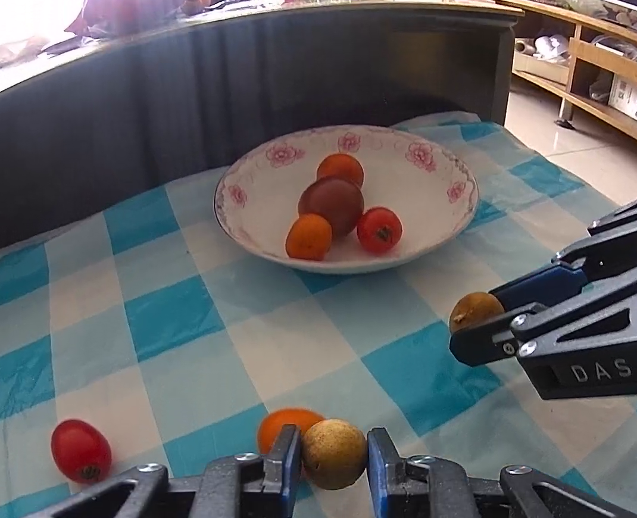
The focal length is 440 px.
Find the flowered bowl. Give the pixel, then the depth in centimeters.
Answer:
(455, 195), 29.6 centimeters

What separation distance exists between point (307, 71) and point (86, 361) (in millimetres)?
279

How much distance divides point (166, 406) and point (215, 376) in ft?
0.10

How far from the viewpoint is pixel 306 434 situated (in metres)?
0.13

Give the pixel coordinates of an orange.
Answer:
[281,418]

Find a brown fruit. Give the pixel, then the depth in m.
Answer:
[333, 454], 0.124 m

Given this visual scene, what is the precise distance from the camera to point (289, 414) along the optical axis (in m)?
0.17

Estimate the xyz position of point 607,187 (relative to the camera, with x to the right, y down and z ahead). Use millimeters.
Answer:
(703, -206, 918)

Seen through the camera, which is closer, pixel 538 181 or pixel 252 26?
pixel 252 26

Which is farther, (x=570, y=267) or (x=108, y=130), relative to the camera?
(x=108, y=130)

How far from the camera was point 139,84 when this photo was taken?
11.66 inches

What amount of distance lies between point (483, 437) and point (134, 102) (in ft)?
1.05

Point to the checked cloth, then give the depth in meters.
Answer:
[187, 314], 0.254 meters

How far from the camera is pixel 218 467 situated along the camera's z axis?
0.09 m

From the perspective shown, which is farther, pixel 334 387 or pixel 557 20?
pixel 557 20

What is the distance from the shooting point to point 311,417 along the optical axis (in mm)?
174

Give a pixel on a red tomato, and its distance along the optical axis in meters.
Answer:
[80, 449], 0.161 meters

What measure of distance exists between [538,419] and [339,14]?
32.6 centimetres

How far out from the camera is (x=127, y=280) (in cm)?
28.0

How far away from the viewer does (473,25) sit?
15.09 inches

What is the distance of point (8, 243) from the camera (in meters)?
0.31

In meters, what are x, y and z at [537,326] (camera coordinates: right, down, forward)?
(0.076, 0.021, 0.139)
